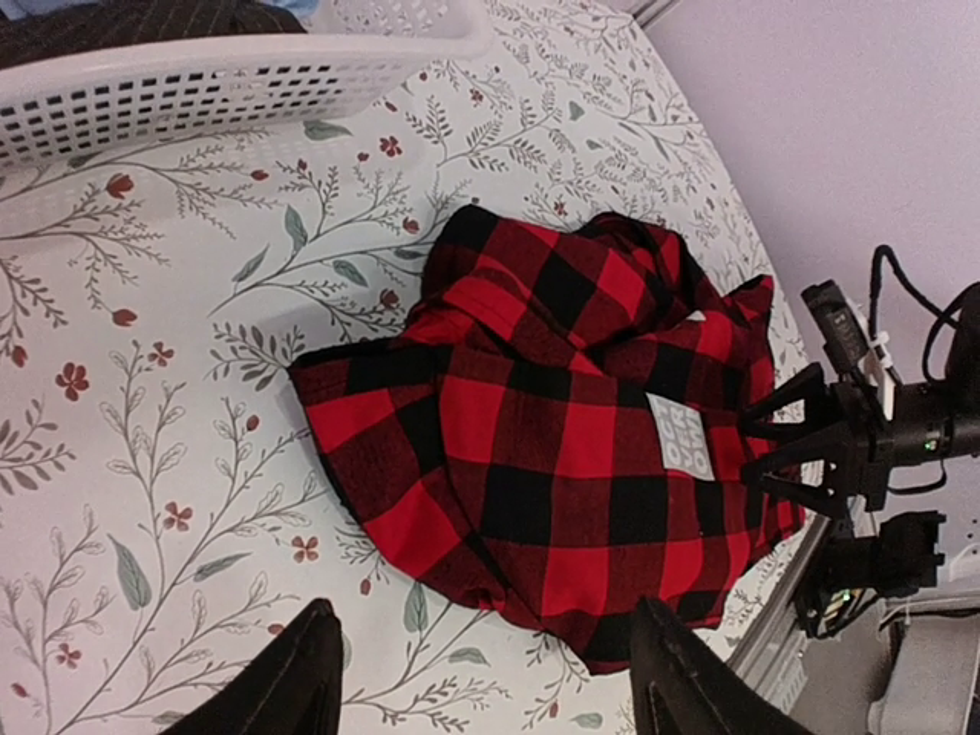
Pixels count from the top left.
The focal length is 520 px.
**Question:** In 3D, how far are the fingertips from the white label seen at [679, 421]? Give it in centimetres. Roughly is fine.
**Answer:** 25 centimetres.

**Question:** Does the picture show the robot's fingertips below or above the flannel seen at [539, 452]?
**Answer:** Below.

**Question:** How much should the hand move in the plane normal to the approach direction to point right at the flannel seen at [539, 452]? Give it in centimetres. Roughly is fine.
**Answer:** 3 centimetres right; 7 centimetres down.

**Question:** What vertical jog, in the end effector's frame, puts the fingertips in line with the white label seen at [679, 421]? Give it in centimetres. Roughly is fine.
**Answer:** 8 centimetres down.

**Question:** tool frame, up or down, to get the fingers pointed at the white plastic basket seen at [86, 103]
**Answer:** Up.

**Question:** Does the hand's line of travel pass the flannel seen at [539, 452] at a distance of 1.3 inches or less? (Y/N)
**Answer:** N.

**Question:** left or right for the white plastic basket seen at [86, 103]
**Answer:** Left.

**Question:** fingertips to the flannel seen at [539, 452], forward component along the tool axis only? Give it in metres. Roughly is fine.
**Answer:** 0.15 metres.

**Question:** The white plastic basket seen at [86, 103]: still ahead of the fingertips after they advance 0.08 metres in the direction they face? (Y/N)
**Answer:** Y.

